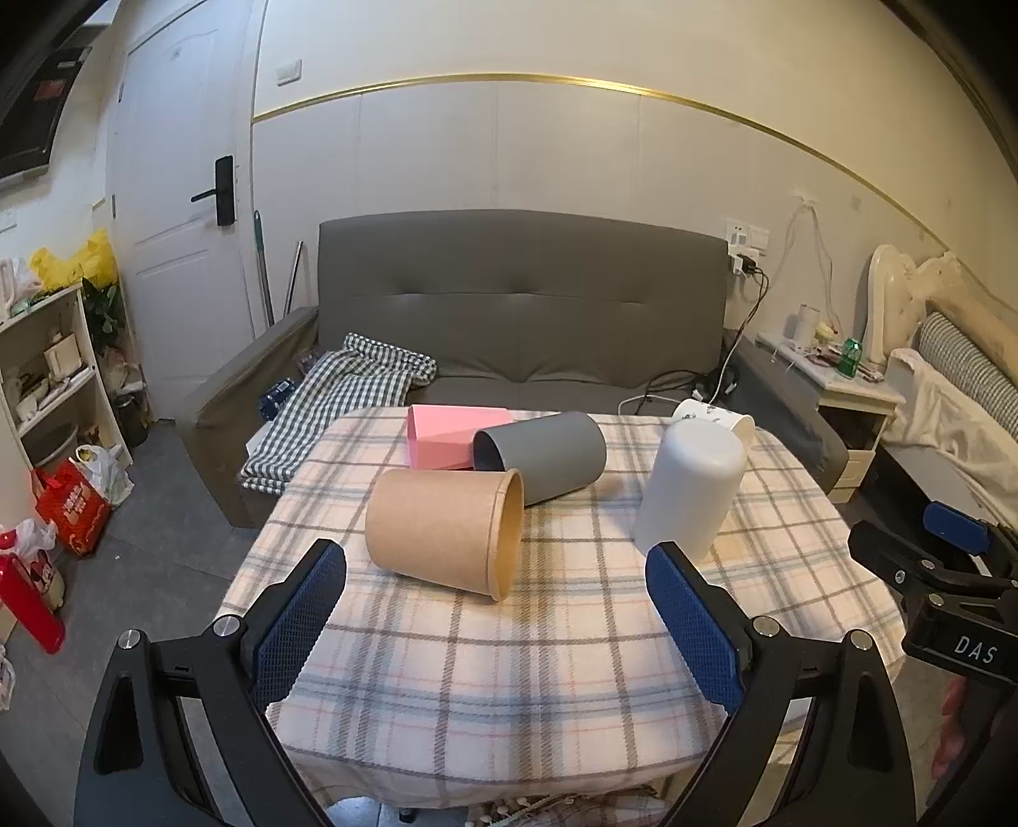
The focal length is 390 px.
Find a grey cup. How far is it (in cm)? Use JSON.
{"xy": [560, 455], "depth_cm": 31.1}
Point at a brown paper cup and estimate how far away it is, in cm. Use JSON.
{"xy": [436, 527], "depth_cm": 21.9}
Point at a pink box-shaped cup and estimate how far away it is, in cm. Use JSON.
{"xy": [439, 432], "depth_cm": 33.3}
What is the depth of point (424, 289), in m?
0.958
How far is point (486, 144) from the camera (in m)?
0.846
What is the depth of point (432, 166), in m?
0.882
